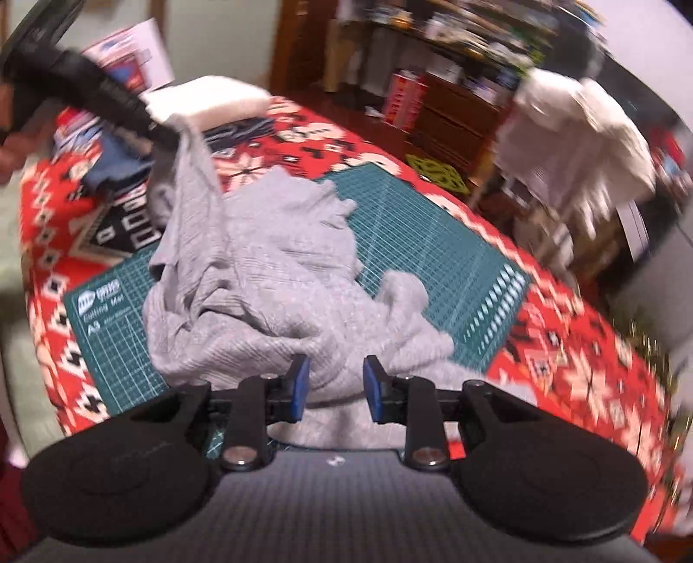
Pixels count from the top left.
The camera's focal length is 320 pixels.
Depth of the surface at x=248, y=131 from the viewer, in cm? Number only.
43.8
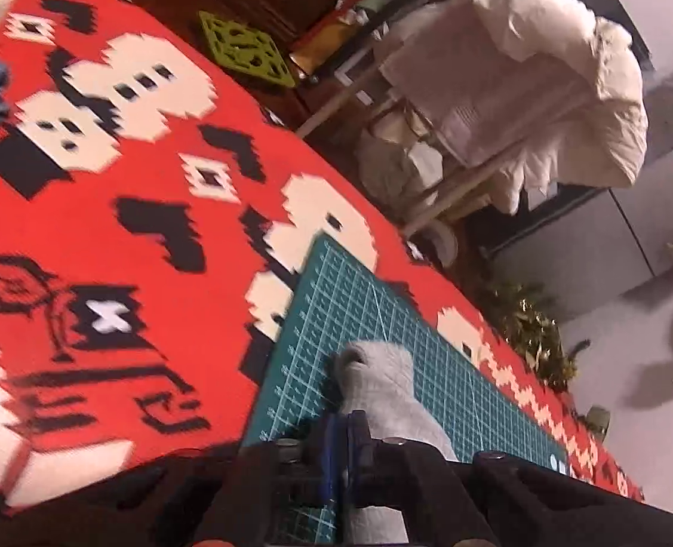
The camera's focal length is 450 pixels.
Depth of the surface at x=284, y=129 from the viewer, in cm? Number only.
26.7
